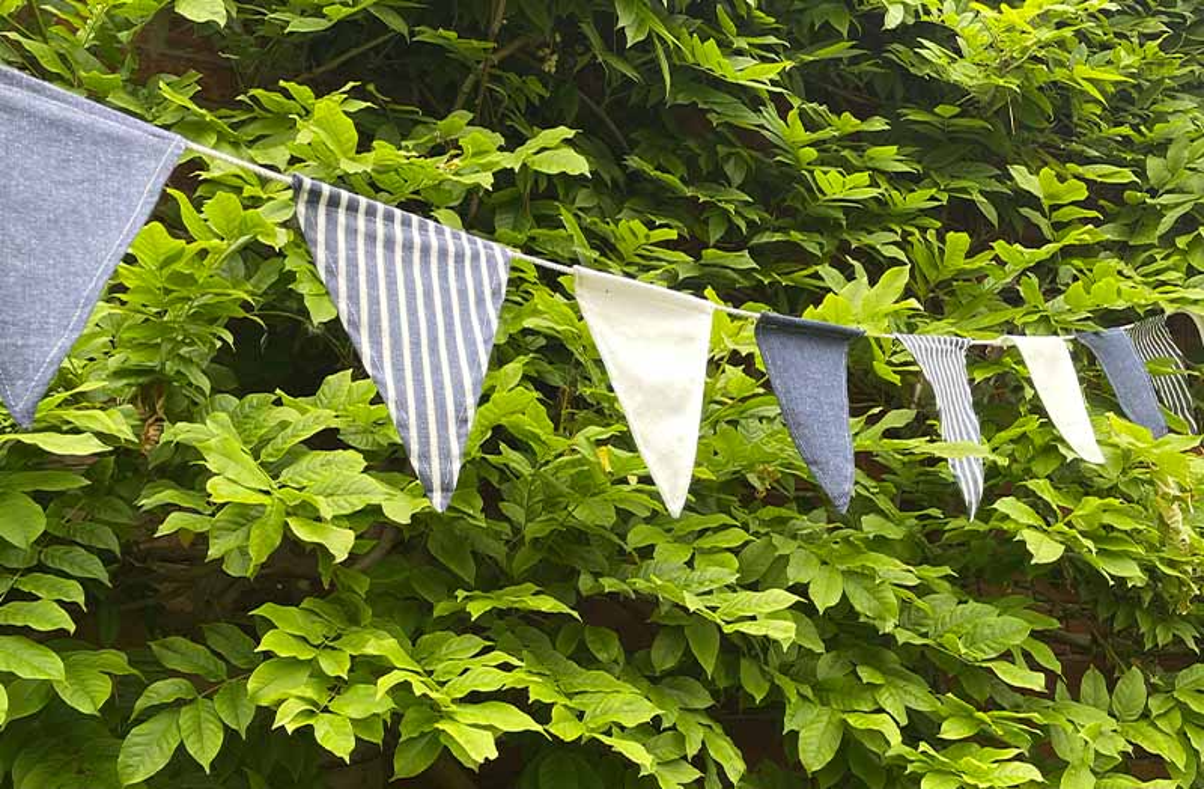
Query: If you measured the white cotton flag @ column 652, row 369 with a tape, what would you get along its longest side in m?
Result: 0.20
